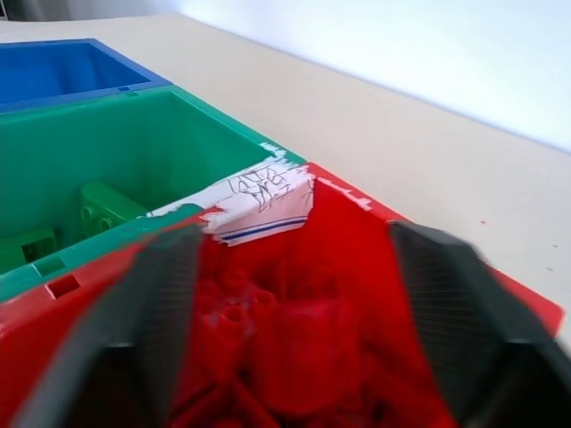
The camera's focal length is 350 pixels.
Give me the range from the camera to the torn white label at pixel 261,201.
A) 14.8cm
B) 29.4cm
A
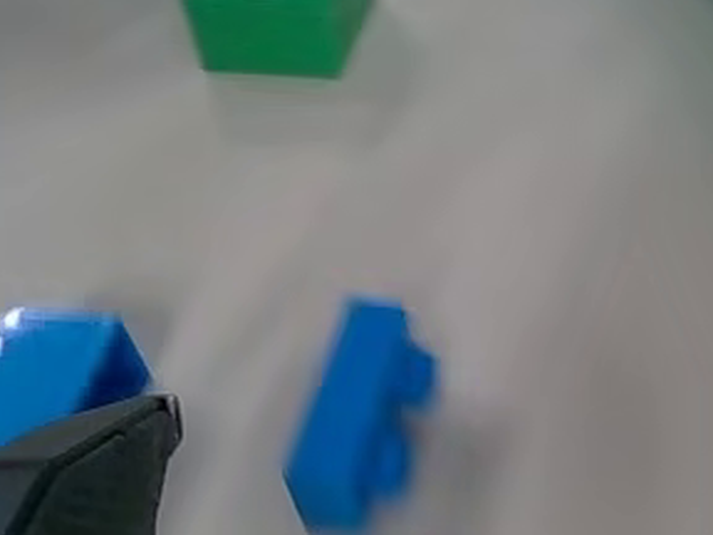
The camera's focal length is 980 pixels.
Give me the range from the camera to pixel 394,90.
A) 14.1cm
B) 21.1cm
B
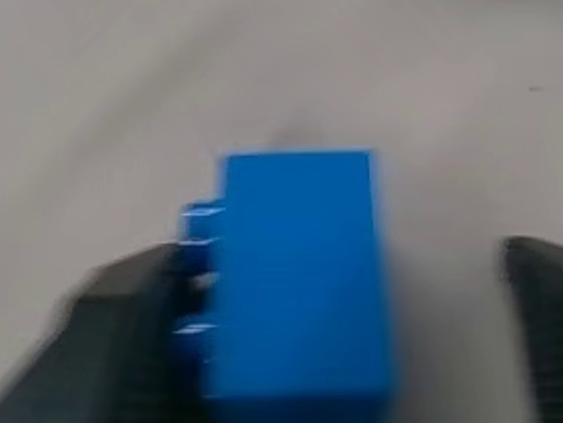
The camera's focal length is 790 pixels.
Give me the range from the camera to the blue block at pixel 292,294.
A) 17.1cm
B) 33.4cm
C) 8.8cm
C
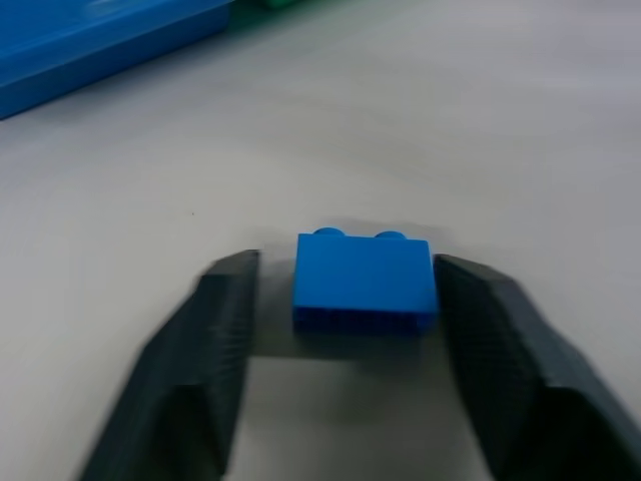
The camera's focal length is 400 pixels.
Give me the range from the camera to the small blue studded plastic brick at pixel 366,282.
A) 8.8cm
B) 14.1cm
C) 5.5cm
A
